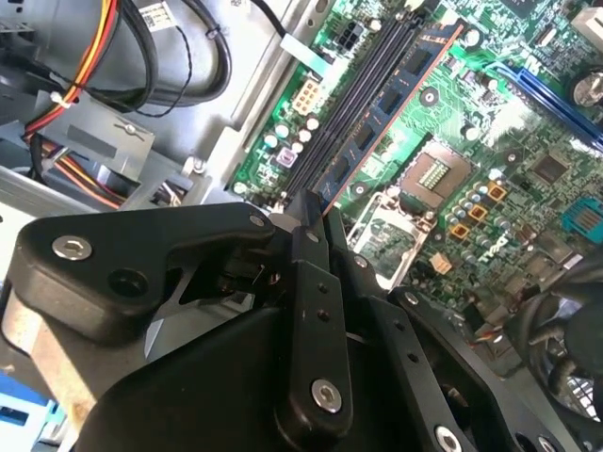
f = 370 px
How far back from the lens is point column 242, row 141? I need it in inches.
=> The depth is 10.2 in.
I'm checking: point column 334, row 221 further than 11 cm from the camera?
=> yep
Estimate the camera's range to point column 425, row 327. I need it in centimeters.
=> Depth: 10.5 cm.
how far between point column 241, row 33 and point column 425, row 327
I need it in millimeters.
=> That's roughly 207 mm.
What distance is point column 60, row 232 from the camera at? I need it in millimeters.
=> Roughly 70 mm from the viewpoint.
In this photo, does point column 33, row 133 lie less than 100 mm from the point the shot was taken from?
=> nope
